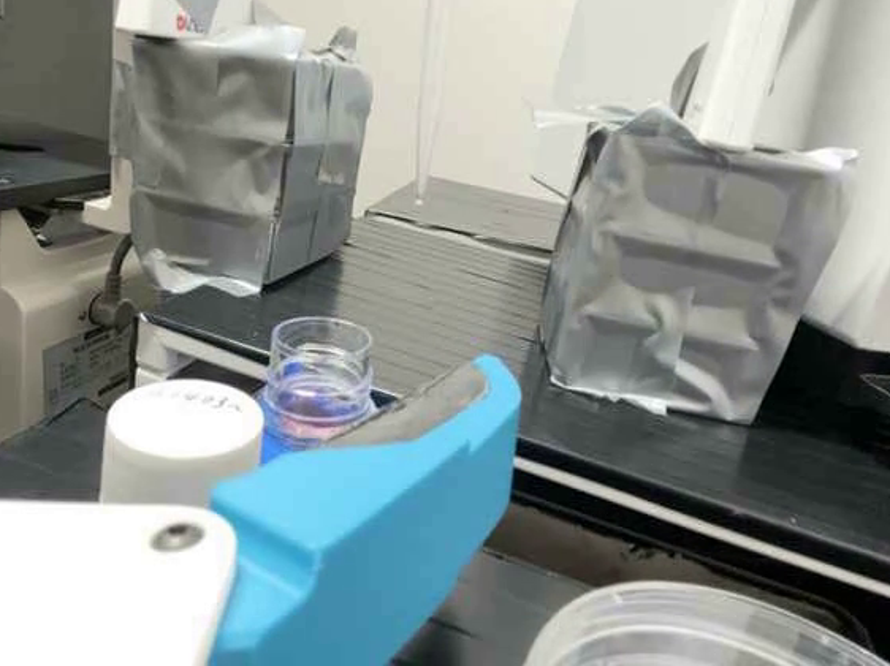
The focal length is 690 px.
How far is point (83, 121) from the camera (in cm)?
115.0
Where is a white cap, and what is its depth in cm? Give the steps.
Position in the image: (184, 435)
Endpoints: (105, 439), (260, 445)
Span in the image = √((260 - 105)² + (445 - 439)²) = 155 px
Physical span ≈ 3.7 cm
Depth = focal length × physical span / span in the image = 690 × 3.7 / 155 = 16.5 cm
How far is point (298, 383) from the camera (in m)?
0.23
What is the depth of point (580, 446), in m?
0.26
